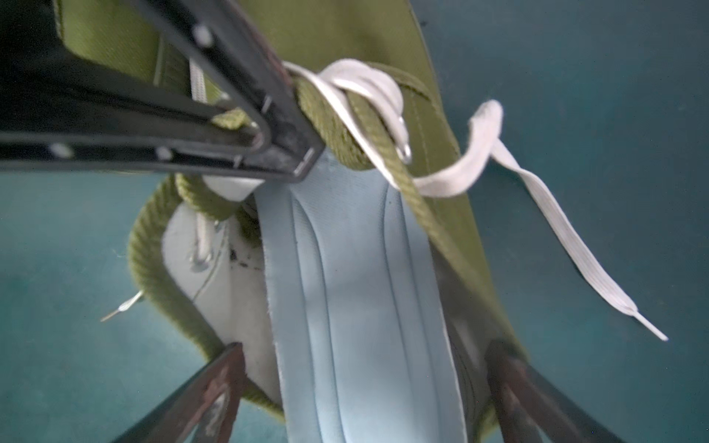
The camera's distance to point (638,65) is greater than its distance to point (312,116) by 7.8 cm.
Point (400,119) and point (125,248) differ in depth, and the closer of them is point (400,119).
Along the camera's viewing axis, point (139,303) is 17.0 cm out.
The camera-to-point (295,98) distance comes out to 6.2 cm.
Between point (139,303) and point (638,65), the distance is 34.1 cm.
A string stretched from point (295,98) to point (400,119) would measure 2.8 cm.
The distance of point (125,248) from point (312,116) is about 18.5 cm.
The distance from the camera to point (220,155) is 6.1 cm.
